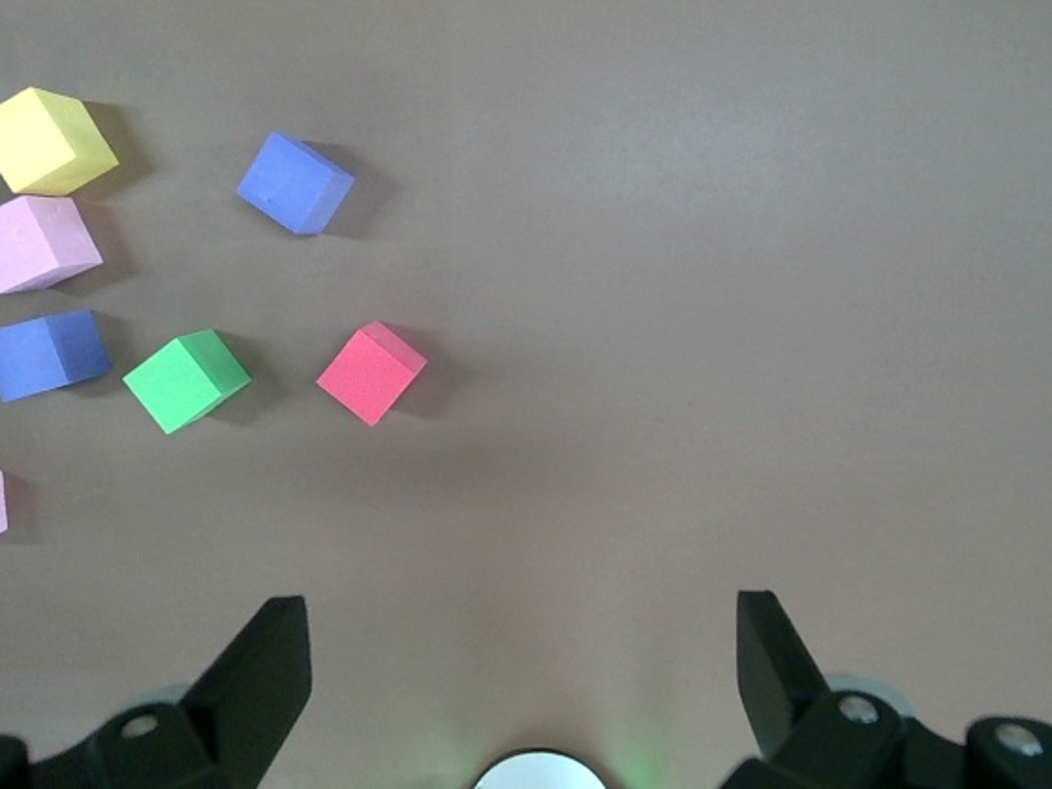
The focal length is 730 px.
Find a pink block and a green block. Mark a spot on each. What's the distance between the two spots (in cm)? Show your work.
Pink block: at (30, 243), depth ≈ 58.8 cm
Green block: at (194, 374), depth ≈ 60.4 cm
Gap across the image ≈ 16.7 cm
Depth gap = 60.4 − 58.8 = 1.6 cm
Distance = √(gap across the image² + depth gap²) = √(16.7² + 1.6²) = 16.8 cm
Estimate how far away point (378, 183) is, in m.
0.642
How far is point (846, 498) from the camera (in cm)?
68.6
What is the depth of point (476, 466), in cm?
68.0
